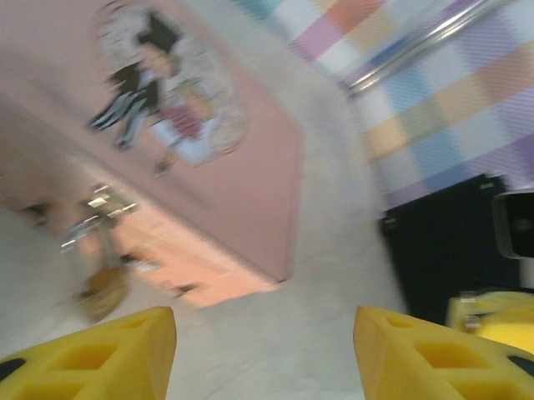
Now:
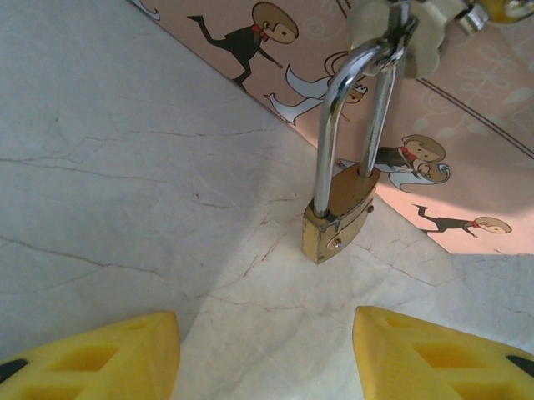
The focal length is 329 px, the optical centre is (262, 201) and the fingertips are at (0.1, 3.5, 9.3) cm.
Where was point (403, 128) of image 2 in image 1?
[127, 245]
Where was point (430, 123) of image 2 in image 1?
[138, 241]
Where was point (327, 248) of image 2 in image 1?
[94, 312]
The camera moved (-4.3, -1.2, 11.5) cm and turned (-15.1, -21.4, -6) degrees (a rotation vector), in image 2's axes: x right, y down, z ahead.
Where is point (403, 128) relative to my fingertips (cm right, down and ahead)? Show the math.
In image 1: (127, 245)
Lens distortion: small
With the camera's turn undone = (127, 245) rotated by (15.1, 21.4, 6) degrees = (258, 150)
Disparity in x = 258 - 403 = -145 px
Pixels from centre = 258 - 262 = -4 px
Depth = (focal length × move right - pixels from centre × move ahead) / disparity = (329 × (-4.3) - (-4) × 11.5) / (-145) = (-1414.7 - (-46)) / (-145) = -1368.7 / (-145) = 9.4 cm
Right of the camera = (x - centre x) × depth / focal length = (403 - 262) × 9.4 / 329 = 4.0 cm
Down from the camera = (y - centre y) × depth / focal length = (128 - 201) × 9.4 / 329 = -2.1 cm
Offset = (right, down, depth) - fingertips = (4.0, -2.1, 9.4) - (0.1, 3.5, 9.3) = (3.9, -5.6, 0.1) cm
Would closing now pinch that exact spot? no
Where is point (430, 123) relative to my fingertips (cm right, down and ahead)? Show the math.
In image 1: (138, 241)
Lens distortion: small
With the camera's turn undone = (138, 241) rotated by (15.1, 21.4, 6) degrees = (268, 147)
Disparity in x = 268 - 430 = -162 px
Pixels from centre = 268 - 262 = 6 px
Depth = (focal length × move right - pixels from centre × move ahead) / disparity = (329 × (-4.3) - 6 × 11.5) / (-162) = (-1414.7 - 69) / (-162) = -1483.7 / (-162) = 9.2 cm
Right of the camera = (x - centre x) × depth / focal length = (430 - 262) × 9.2 / 329 = 4.7 cm
Down from the camera = (y - centre y) × depth / focal length = (123 - 201) × 9.2 / 329 = -2.2 cm
Offset = (right, down, depth) - fingertips = (4.7, -2.2, 9.2) - (0.1, 3.5, 9.3) = (4.6, -5.7, -0.1) cm
Would closing now pinch that exact spot? no
